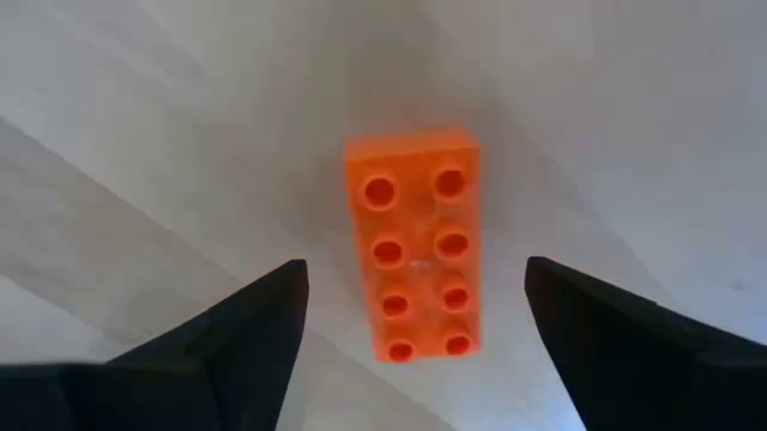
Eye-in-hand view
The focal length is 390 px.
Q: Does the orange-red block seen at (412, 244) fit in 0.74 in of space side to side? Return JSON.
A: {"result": false}
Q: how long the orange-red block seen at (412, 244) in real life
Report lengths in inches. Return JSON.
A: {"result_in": 2.6}
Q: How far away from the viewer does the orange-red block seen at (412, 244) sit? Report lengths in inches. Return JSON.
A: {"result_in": 4.0}
